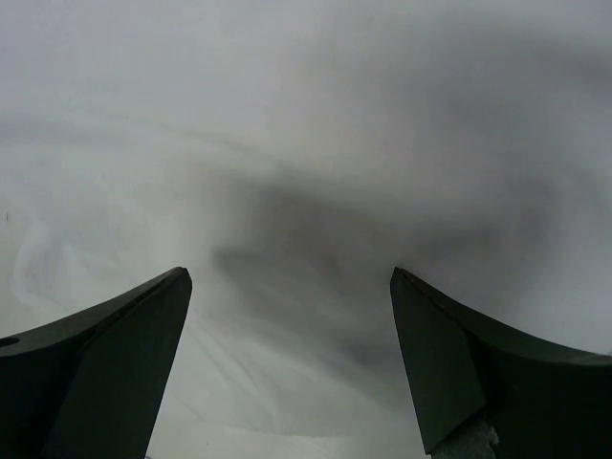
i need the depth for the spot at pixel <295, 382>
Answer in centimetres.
20.3 cm.

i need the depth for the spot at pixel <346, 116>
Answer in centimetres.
12.8 cm.

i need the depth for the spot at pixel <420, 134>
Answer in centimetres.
12.2 cm.

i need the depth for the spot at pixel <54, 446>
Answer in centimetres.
7.3 cm.

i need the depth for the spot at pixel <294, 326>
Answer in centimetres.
18.4 cm.

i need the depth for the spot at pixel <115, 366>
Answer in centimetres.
9.0 cm.

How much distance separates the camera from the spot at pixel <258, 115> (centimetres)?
13.8 cm.

